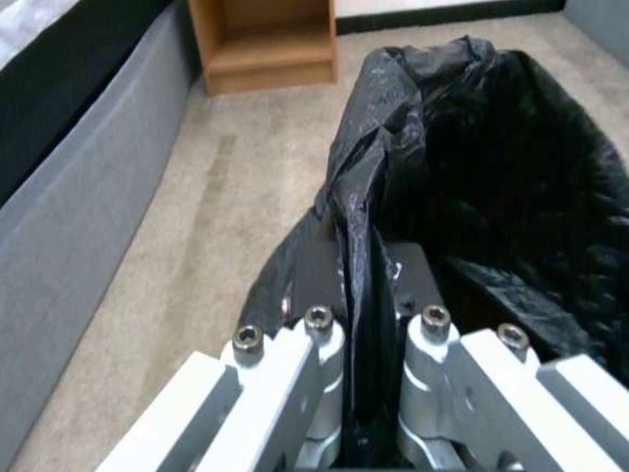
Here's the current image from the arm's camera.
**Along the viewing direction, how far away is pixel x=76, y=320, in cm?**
About 57.5 cm.

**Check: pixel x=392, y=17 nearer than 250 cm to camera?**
Yes.

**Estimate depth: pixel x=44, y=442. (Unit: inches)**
About 19.4 in.

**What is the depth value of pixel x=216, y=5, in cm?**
About 115.0 cm.

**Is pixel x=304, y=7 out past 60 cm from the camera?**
Yes.

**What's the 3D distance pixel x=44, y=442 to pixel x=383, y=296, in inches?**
About 23.1 in.

